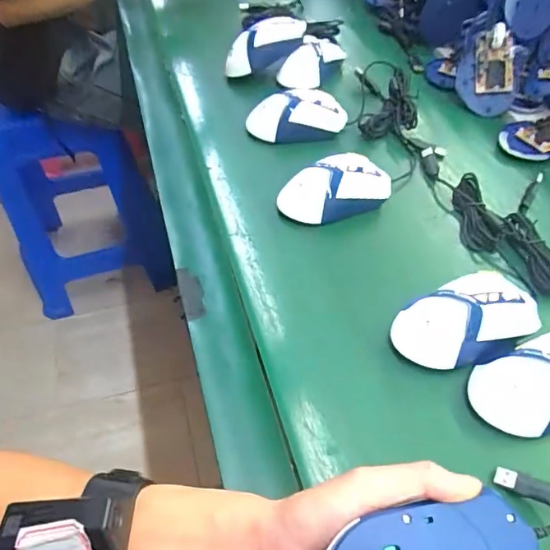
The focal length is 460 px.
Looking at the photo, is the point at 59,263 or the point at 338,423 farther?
the point at 59,263

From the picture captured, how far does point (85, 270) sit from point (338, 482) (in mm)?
1313

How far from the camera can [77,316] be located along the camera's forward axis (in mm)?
1403

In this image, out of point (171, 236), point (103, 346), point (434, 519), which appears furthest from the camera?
point (103, 346)

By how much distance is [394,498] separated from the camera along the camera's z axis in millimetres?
235

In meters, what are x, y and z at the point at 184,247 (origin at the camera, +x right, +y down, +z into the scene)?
(-0.091, -0.025, 0.459)

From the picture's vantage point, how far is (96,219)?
1666 mm

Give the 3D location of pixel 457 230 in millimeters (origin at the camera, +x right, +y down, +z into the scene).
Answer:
(198, -46, 516)

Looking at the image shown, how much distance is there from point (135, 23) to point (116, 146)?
361 millimetres

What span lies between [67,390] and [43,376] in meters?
0.100

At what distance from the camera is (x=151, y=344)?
1.395 metres

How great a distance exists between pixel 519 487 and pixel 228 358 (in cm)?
23.1

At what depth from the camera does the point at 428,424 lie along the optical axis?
0.372 meters

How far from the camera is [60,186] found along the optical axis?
66.42 inches

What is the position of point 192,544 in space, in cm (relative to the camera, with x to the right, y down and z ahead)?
(-4.7, 15.2, 24.2)

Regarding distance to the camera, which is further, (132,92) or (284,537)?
(132,92)

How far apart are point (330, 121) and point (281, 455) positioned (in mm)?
454

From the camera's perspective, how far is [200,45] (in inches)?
36.58

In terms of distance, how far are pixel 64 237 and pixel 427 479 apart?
69.42 inches

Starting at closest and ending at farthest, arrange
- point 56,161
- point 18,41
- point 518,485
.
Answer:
point 518,485, point 18,41, point 56,161

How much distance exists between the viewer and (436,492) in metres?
0.235

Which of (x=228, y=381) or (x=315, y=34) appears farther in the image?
(x=315, y=34)

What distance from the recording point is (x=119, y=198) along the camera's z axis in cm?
145.9
